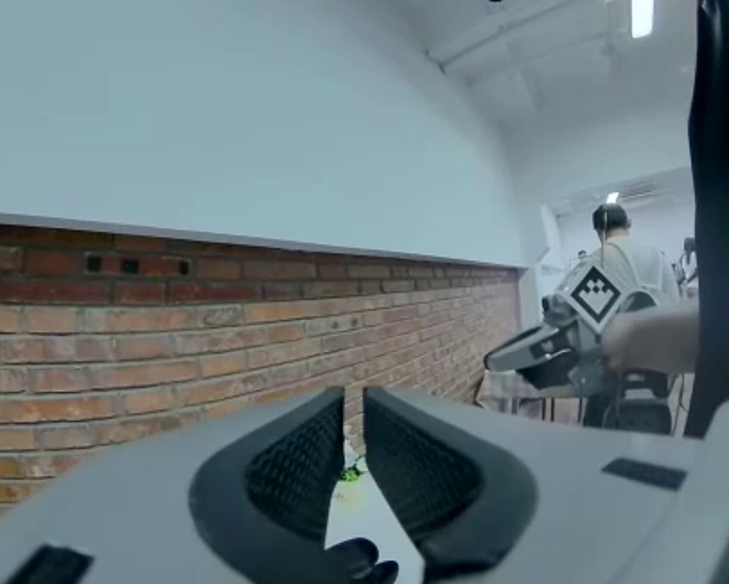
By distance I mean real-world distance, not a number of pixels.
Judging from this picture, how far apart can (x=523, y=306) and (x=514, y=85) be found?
2.265 metres

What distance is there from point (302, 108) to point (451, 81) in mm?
1703

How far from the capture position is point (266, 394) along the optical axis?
0.685m

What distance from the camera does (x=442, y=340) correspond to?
1.390 metres

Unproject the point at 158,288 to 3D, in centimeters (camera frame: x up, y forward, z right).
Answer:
(-0.3, 50.4, -45.0)

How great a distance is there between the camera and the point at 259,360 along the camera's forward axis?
678mm

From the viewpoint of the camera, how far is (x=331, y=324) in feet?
2.834

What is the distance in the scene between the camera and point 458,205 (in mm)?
1374

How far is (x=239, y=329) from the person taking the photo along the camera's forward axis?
2.109 ft

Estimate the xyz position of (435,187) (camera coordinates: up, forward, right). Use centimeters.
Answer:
(47.8, 118.7, 33.7)

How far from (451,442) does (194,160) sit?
1.942ft

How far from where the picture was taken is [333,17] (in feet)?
2.477

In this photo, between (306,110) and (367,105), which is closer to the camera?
(306,110)

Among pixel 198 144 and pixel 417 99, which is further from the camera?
pixel 417 99

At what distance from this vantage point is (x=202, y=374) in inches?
22.31

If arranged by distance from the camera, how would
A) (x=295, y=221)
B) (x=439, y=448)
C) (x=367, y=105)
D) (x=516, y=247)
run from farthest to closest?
(x=516, y=247), (x=367, y=105), (x=295, y=221), (x=439, y=448)

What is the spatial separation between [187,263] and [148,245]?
9.9cm

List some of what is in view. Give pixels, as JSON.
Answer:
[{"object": "case", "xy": [360, 568]}]
